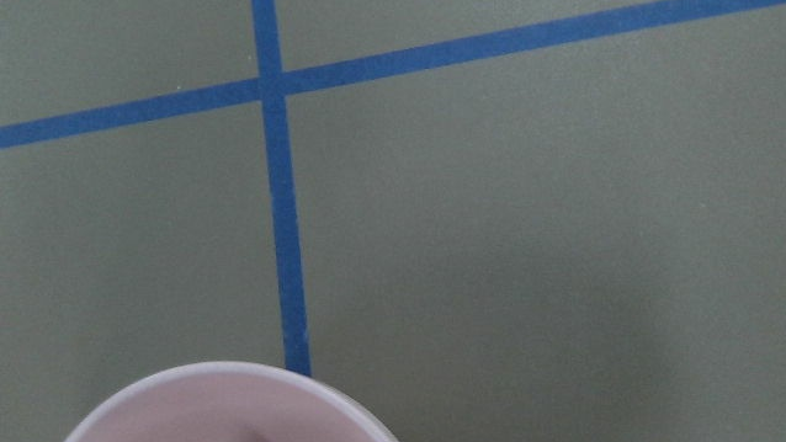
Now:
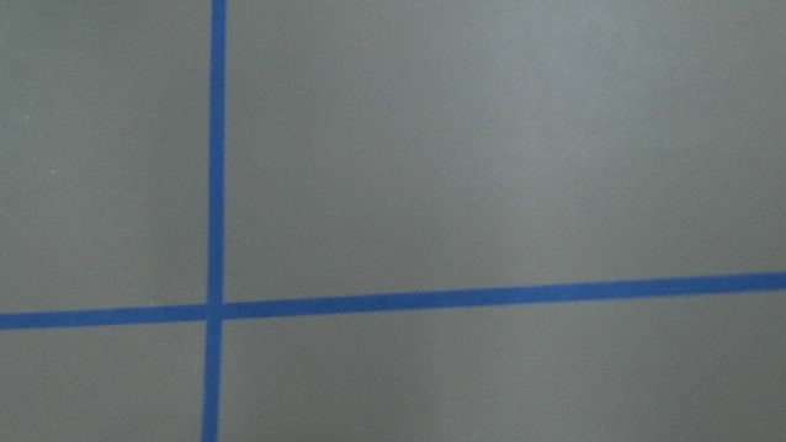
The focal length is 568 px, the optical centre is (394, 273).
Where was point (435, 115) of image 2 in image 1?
out of view
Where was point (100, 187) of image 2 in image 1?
out of view
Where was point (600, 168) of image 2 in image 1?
out of view
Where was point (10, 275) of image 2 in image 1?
out of view
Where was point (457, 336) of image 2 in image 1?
[702, 34]
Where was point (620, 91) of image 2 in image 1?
out of view
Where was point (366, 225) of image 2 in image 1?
out of view
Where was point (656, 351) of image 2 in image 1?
out of view
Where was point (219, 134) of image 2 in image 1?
out of view
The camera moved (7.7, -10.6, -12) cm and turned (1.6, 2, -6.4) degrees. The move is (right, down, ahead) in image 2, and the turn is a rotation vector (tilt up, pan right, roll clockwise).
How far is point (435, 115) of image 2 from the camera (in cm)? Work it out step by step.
Match in image 1: out of view, so can't triangulate
Estimated depth ≈ 35.3 cm
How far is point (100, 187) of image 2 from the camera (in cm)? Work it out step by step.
Match in image 1: out of view, so can't triangulate
Estimated depth ≈ 36.7 cm
